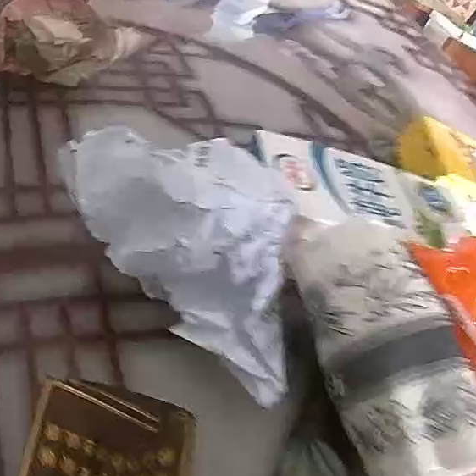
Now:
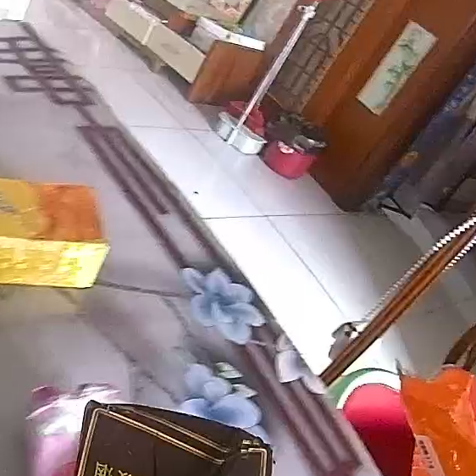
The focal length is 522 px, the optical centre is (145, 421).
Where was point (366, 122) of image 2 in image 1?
out of view
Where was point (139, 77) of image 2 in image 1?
hidden
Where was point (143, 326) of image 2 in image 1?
out of view
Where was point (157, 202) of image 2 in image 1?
out of view
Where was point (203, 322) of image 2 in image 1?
out of view
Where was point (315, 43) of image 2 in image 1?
out of view
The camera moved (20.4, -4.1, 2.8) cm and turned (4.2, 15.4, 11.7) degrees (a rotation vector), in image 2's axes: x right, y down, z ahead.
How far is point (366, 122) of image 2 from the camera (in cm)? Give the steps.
Same point in image 1: out of view, so can't triangulate
Depth by eye ≈ 185.9 cm
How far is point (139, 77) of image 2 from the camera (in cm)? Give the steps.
Same point in image 1: hidden, so can't triangulate
Depth by eye ≈ 216.4 cm
